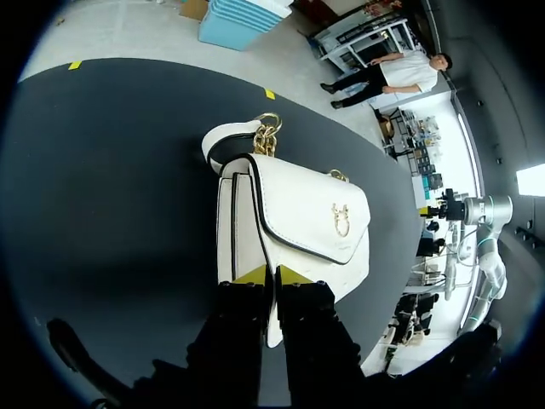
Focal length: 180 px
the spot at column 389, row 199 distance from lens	21 in
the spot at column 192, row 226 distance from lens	6 in
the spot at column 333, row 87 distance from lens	85 in
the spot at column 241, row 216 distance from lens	5 in
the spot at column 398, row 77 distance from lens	105 in
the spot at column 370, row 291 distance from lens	14 in
